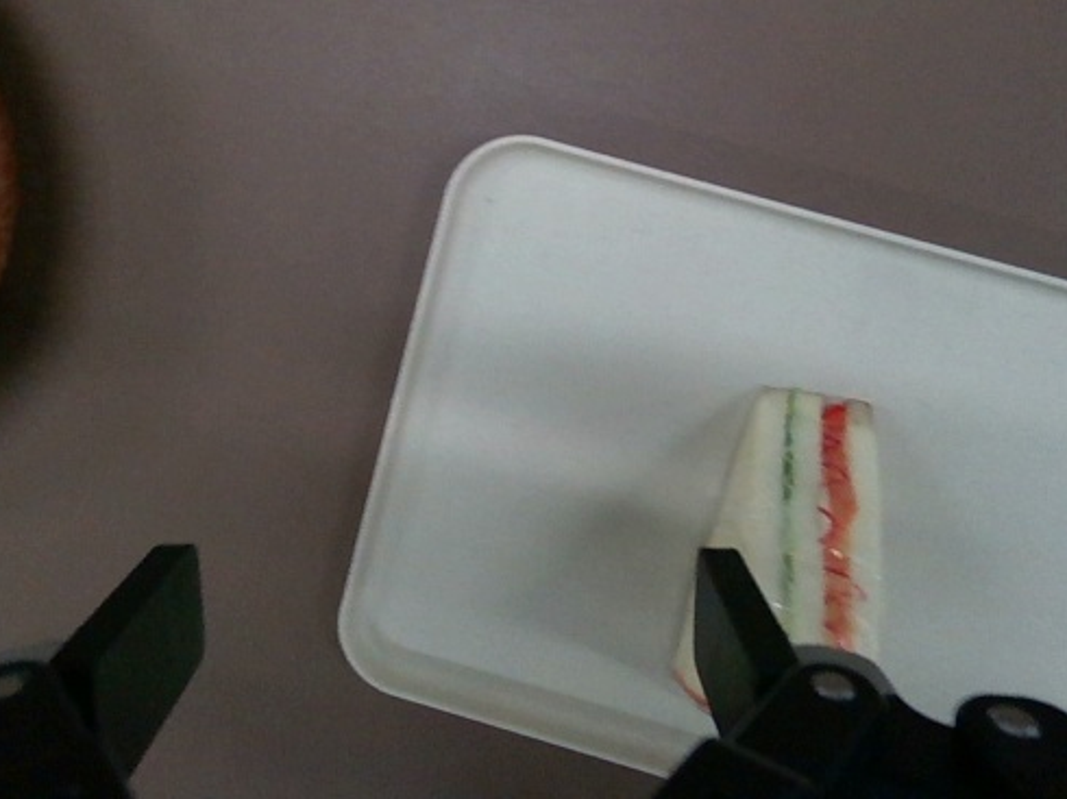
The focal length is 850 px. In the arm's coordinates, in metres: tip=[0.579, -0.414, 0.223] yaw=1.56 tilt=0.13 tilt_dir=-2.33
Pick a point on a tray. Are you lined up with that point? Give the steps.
Tray: at (556, 410)
Where the gripper would land: (532, 365)
Gap right in the picture ~ 0.010 m
Gap up in the picture ~ -0.020 m
Picture right, in the arm's axes = (cos(yaw), sin(yaw)) = (cos(1.56), sin(1.56)) = (0.011, 1.000)
Picture up, in the arm's axes = (-sin(yaw), cos(yaw)) = (-1.000, 0.011)
Move = gap right * picture right + gap up * picture up = 0.010 * (0.011, 1.000) + (-0.020) * (-1.000, 0.011) = (0.020, 0.010) m
Target = tip + move = (0.579, -0.414) + (0.020, 0.010) = (0.599, -0.404) m
Distance to move = sqrt(0.020**2 + 0.010**2) = 0.022 m
Lined up (within 0.02 m)? 0.022 >= 0.02, so no
